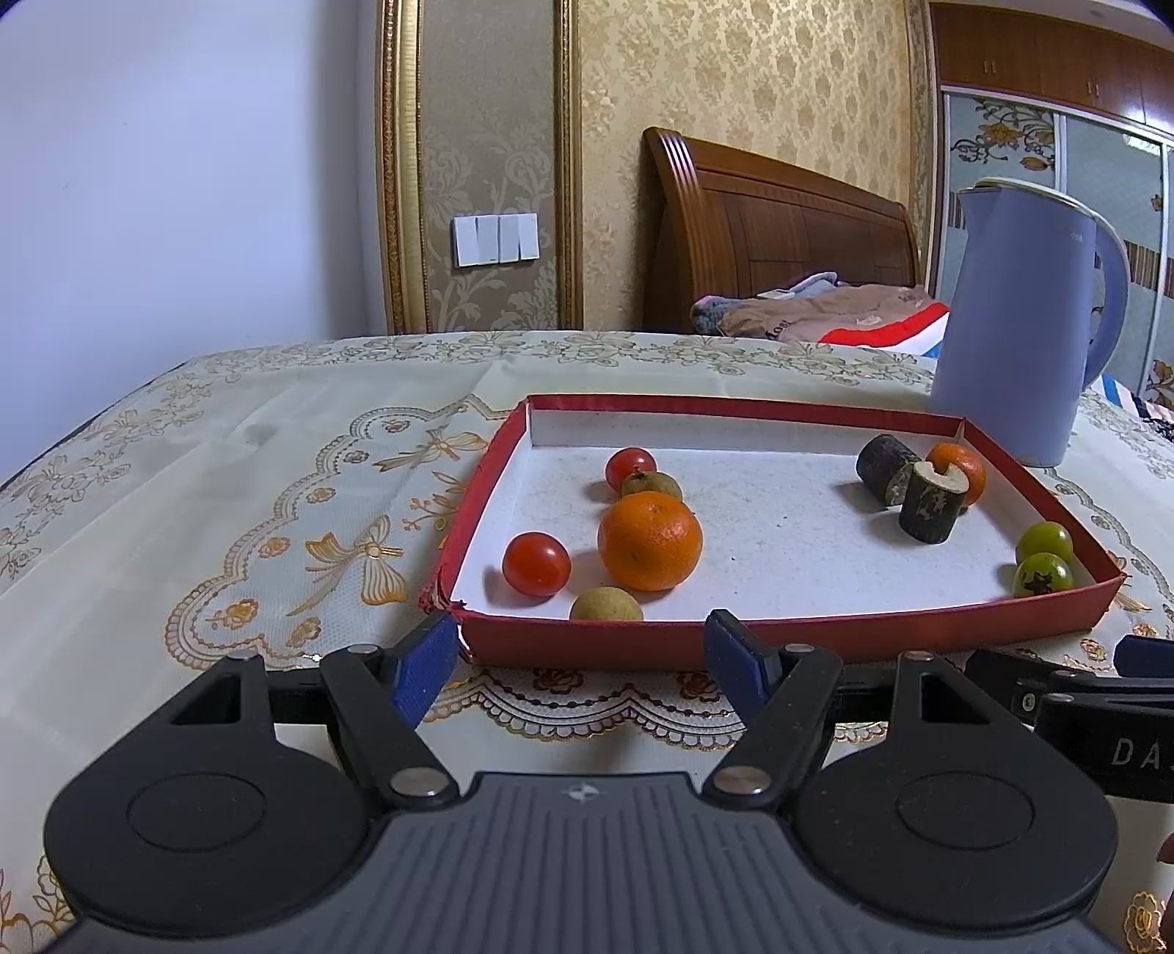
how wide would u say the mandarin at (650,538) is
1.7in.

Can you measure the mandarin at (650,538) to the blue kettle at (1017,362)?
14.4in.

